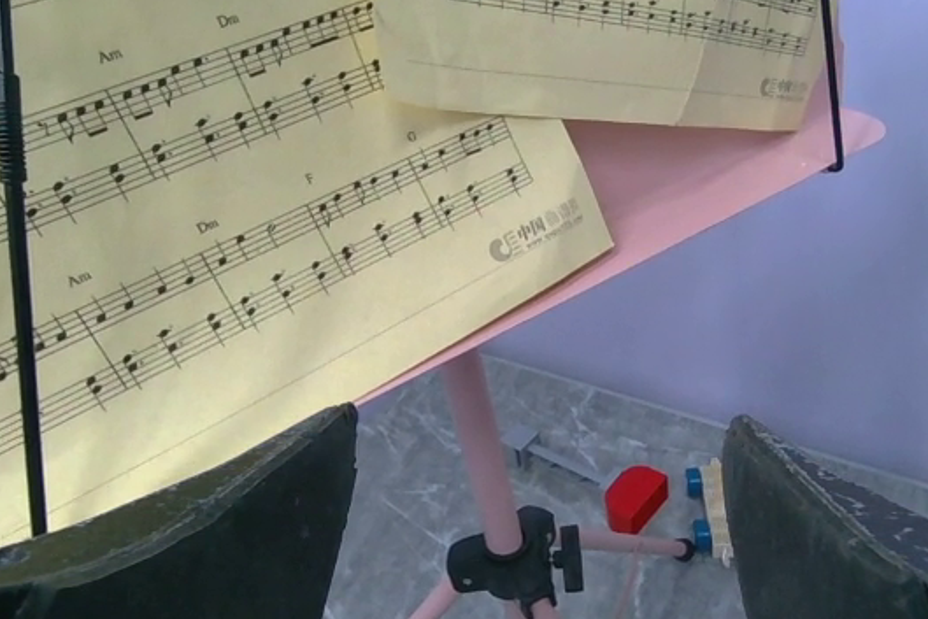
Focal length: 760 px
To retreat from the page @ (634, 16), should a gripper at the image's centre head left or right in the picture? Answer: left
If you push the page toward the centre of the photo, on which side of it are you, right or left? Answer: right
